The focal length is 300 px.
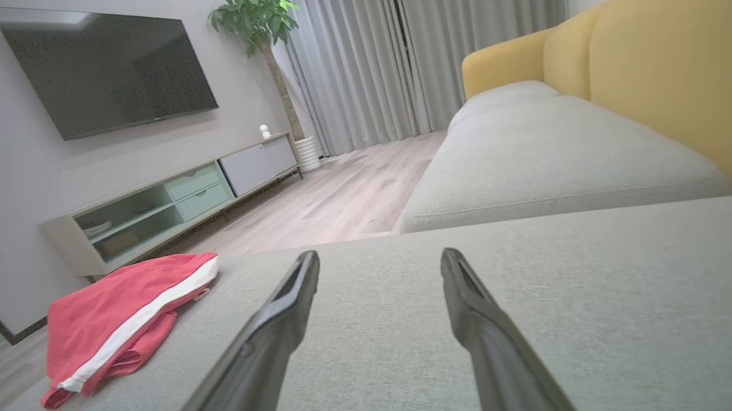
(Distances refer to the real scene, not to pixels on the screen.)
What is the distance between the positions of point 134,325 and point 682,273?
0.564 meters

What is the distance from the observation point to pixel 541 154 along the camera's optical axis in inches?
24.70

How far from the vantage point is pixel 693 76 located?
0.547m

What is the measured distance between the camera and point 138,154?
7.025 feet

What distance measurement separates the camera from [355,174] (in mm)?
2713

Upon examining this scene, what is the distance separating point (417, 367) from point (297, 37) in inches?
164.80

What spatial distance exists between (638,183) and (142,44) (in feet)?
9.518

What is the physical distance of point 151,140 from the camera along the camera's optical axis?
7.360 feet

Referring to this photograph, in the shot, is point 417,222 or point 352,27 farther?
point 352,27

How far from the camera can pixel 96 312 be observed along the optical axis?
382mm

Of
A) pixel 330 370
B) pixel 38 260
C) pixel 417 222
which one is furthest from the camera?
pixel 38 260

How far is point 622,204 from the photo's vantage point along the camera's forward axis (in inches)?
19.20

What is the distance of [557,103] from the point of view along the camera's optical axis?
3.694ft

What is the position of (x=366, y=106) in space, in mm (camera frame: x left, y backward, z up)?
(-7, -3765, 1189)

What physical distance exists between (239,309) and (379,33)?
3637 mm

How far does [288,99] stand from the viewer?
3.338m

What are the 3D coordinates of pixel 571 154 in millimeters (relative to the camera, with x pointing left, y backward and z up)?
(-405, -587, 101)

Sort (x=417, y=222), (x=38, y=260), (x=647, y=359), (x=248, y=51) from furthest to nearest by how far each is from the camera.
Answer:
(x=248, y=51), (x=38, y=260), (x=417, y=222), (x=647, y=359)

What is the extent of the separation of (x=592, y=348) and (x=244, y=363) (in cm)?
22.3

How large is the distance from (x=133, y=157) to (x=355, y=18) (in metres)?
2.618

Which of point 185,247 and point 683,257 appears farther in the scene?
point 185,247

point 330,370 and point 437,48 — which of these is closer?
point 330,370

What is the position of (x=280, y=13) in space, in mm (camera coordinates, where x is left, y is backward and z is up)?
(791, -2973, 1778)
